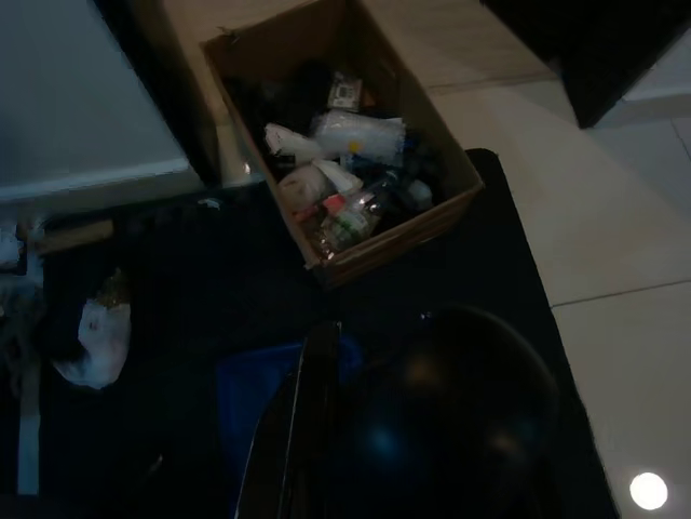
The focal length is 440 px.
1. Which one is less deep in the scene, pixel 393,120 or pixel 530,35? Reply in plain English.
In this photo, of pixel 393,120 and pixel 530,35, the one closer to the camera is pixel 393,120.
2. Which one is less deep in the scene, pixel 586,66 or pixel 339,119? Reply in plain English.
In this photo, of pixel 586,66 and pixel 339,119, the one closer to the camera is pixel 339,119.
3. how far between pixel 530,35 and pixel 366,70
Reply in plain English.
The actual distance between pixel 530,35 and pixel 366,70 is close to 39.3 cm.
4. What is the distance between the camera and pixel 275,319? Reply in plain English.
Looking through the camera, pixel 275,319 is about 76.2 cm away.
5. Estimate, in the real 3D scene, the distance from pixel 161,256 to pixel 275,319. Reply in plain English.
The straight-line distance between pixel 161,256 and pixel 275,319 is 24.0 cm.
